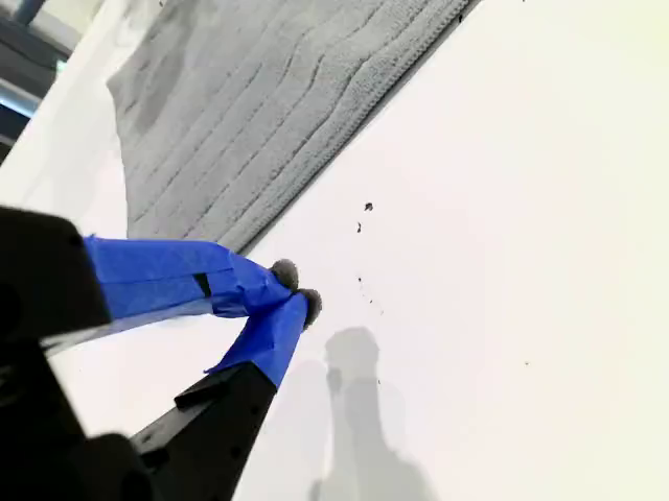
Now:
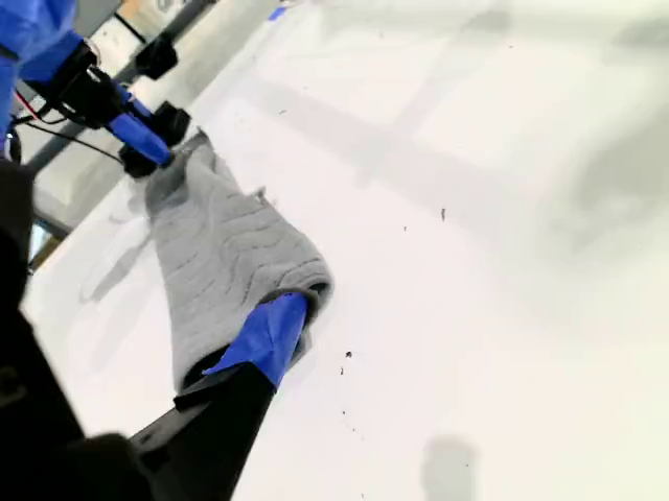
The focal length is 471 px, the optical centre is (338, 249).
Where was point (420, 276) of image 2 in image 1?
[479, 93]
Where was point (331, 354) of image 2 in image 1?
[347, 204]
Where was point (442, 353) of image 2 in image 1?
[503, 206]
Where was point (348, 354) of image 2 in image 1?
[368, 206]
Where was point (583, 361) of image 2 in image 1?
out of view
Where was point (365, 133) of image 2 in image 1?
out of view
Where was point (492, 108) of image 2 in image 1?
out of view
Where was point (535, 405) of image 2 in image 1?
[649, 290]
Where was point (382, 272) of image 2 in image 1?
[422, 91]
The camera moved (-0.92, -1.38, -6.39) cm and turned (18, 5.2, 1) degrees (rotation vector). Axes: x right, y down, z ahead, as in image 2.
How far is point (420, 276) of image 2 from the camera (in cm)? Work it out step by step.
Match in image 1: (479, 93)
Lens distortion: small
Without the rotation = (479, 93) rotated by (-18, -5.2, -1) degrees = (426, 246)
Shift in y = 246 - 276 = -30 px
Pixels from centre = 246 - 249 = -3 px
Depth = (focal length * move down - pixels from centre * move ahead) / shift = (471 * (-1.38) - (-3) * (-6.39)) / (-30) = (-649.98 - 19.17) / (-30) = -669.15 / (-30) = 22.3 cm
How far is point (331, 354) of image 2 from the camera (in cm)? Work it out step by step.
Match in image 1: (347, 204)
Lens distortion: small
Without the rotation = (347, 204) rotated by (-18, -5.2, -1) degrees = (304, 354)
Shift in x = 304 - 331 = -27 px
Pixels from centre = 304 - 338 = -34 px
Depth = (focal length * move right - pixels from centre * move ahead) / shift = (471 * (-0.92) - (-34) * (-6.39)) / (-27) = (-433.32 - 217.26) / (-27) = -650.58 / (-27) = 24.1 cm
